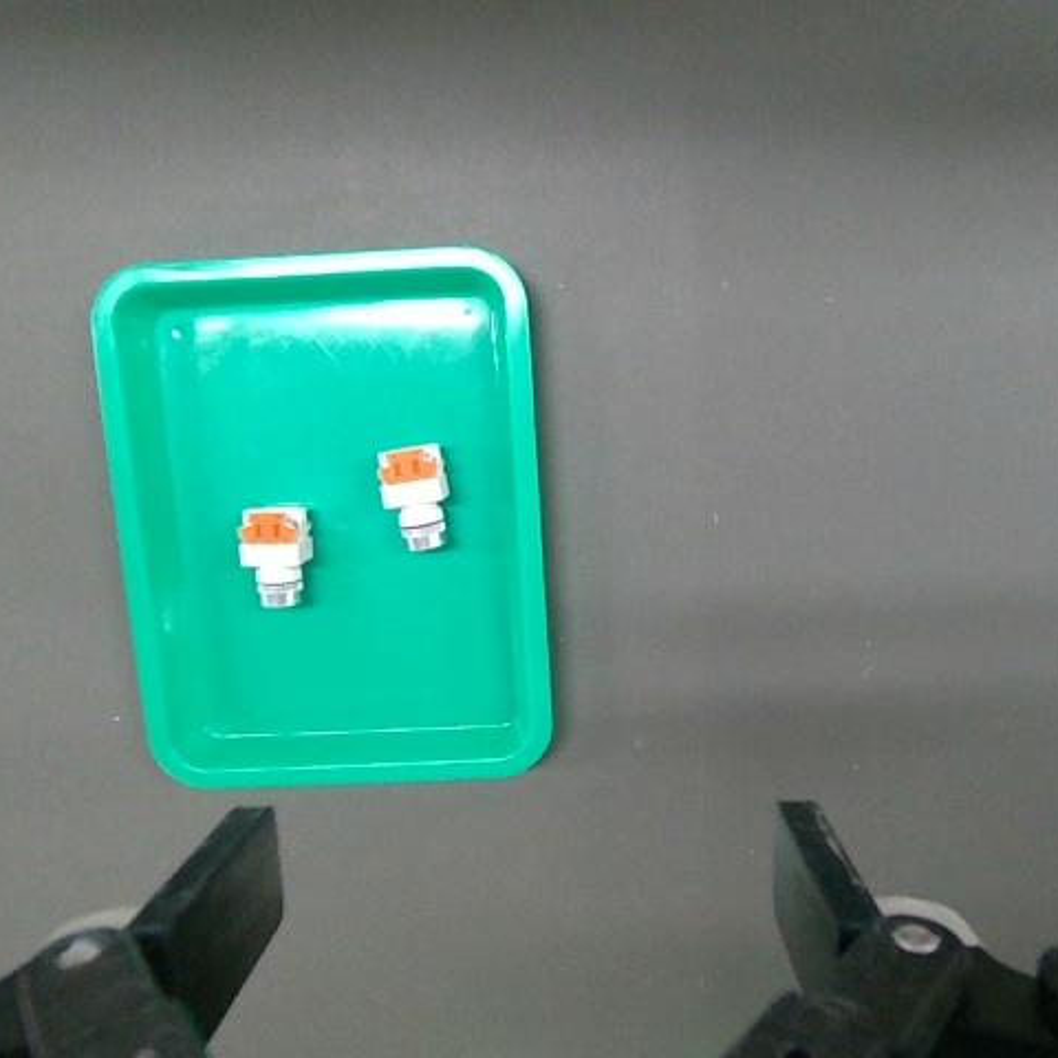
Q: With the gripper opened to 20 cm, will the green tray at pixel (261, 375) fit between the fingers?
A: No.
